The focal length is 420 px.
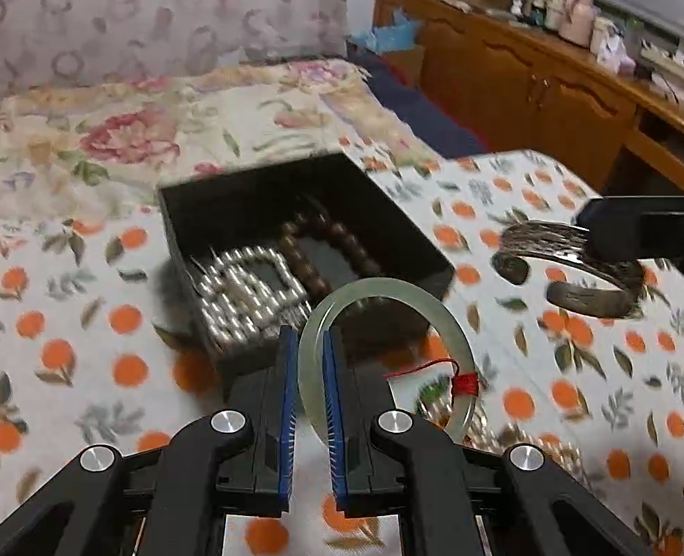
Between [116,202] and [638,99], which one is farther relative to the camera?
[638,99]

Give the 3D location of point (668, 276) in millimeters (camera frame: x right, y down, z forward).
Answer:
(329, 9, 333)

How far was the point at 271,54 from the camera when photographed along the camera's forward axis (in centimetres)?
190.5

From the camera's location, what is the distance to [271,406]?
89 mm

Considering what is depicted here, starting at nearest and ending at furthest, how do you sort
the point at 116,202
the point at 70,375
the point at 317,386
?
the point at 317,386 → the point at 70,375 → the point at 116,202

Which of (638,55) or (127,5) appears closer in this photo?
(638,55)

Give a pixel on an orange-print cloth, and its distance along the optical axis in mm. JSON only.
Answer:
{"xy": [35, 316], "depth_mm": 219}

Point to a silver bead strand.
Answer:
(242, 295)

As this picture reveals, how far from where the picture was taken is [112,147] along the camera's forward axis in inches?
34.26

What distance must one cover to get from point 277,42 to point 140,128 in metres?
1.241

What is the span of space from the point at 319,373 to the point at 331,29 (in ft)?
7.277

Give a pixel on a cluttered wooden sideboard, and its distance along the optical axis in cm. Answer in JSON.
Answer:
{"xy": [552, 68], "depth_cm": 124.5}

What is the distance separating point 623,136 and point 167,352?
1416mm

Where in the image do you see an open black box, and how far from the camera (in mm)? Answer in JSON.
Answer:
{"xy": [408, 222], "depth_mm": 241}

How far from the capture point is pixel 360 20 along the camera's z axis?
1.991 m

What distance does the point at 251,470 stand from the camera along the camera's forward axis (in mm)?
74

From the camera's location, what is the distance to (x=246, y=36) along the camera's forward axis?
1.788 meters

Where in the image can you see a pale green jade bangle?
(449, 327)

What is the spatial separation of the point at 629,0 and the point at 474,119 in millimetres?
934

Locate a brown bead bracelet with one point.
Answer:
[318, 234]

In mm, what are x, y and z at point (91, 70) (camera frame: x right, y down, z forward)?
(-1148, -933, 1525)

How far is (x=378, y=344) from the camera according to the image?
23.0 cm

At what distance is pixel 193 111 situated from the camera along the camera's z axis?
3.377 feet
